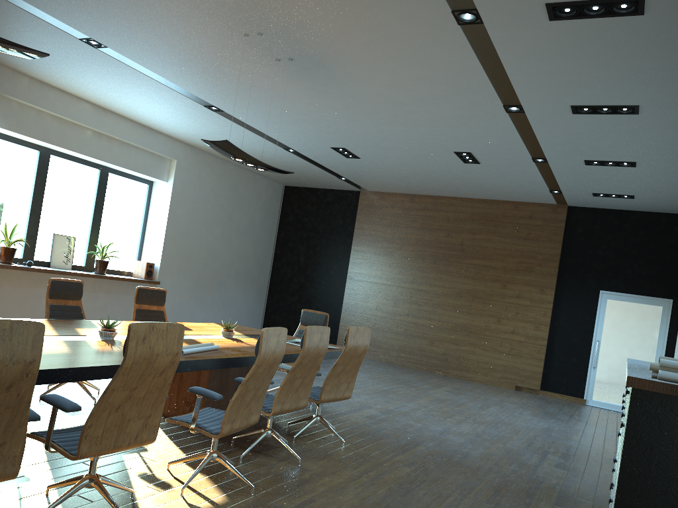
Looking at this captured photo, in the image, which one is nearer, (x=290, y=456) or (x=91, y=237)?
(x=290, y=456)

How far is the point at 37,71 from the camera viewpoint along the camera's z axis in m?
7.93

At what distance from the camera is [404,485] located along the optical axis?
15.1ft

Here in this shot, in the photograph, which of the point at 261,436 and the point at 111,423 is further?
the point at 261,436

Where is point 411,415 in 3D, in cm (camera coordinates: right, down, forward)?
(91, 170, 739)

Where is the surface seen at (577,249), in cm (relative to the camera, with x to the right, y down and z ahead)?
(457, -62, 1125)

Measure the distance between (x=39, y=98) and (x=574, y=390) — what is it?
10266 mm

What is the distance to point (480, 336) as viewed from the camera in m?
11.8

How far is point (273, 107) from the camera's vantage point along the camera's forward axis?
7881mm

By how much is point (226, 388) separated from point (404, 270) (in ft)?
25.0

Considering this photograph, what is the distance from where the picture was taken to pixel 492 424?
7609mm

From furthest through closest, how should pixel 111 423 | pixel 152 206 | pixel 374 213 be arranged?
pixel 374 213, pixel 152 206, pixel 111 423

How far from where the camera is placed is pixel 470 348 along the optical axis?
11.9m

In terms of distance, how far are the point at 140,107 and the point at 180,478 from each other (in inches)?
263

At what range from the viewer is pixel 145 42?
6.21m

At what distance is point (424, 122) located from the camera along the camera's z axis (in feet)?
24.7

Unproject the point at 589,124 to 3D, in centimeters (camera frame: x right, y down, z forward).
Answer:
(282, -177, 661)

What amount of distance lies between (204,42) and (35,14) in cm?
172

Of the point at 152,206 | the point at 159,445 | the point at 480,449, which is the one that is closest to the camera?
the point at 159,445

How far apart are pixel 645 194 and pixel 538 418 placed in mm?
4075

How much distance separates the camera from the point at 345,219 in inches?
531

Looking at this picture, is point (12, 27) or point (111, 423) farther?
point (12, 27)

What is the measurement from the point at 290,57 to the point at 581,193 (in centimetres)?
629
